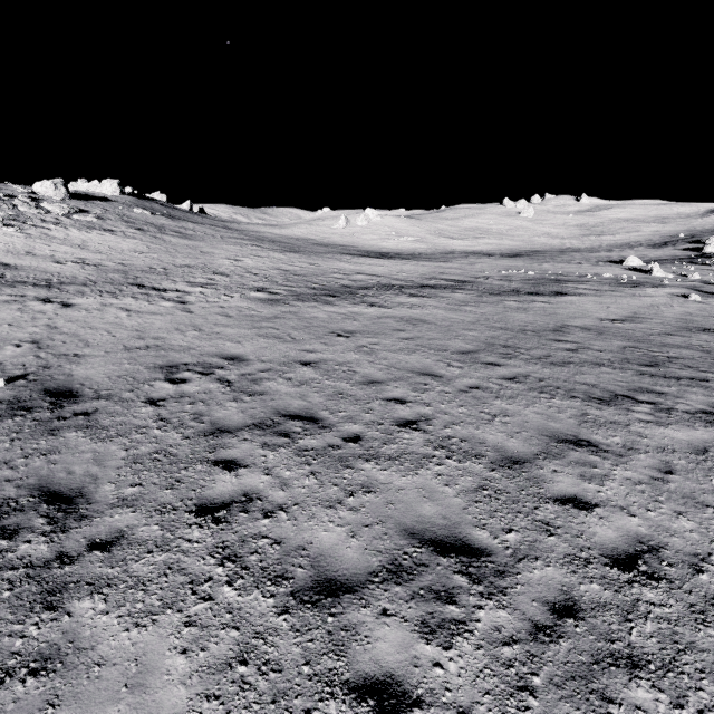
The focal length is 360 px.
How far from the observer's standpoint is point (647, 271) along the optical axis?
3212 cm

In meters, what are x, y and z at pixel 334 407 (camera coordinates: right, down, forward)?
(-0.53, 1.18, 8.31)

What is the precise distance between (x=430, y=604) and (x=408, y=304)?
1538cm

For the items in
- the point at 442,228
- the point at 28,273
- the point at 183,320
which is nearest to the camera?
the point at 183,320

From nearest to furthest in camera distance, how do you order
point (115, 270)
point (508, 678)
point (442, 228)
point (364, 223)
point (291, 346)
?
1. point (508, 678)
2. point (291, 346)
3. point (115, 270)
4. point (364, 223)
5. point (442, 228)

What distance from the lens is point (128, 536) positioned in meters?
4.88

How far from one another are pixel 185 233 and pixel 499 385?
41271 millimetres

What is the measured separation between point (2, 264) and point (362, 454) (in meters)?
26.8

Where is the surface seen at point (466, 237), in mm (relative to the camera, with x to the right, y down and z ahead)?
(21662, -23642, 70375)

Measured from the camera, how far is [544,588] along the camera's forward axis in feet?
14.3

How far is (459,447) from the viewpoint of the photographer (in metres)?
7.00

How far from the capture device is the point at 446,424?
7781mm

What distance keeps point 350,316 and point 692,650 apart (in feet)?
44.5

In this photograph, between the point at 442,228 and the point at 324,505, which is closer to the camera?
the point at 324,505

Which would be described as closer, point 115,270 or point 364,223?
point 115,270

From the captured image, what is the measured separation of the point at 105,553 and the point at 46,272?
76.0 feet

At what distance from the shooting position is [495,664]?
3607mm

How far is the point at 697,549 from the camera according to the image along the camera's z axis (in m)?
4.97

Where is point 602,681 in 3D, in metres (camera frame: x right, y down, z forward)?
(2.41, 3.18, 3.50)

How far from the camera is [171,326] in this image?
13.8 m

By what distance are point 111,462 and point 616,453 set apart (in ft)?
30.9

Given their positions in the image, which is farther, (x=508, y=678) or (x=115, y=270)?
(x=115, y=270)

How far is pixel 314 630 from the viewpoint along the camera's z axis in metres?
3.85
